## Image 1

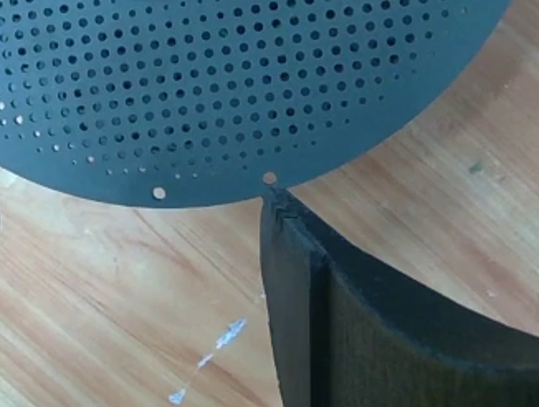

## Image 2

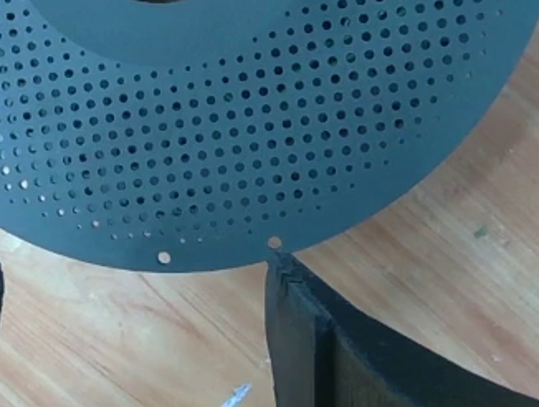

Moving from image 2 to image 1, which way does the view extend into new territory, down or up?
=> down
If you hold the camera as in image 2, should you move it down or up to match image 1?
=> down
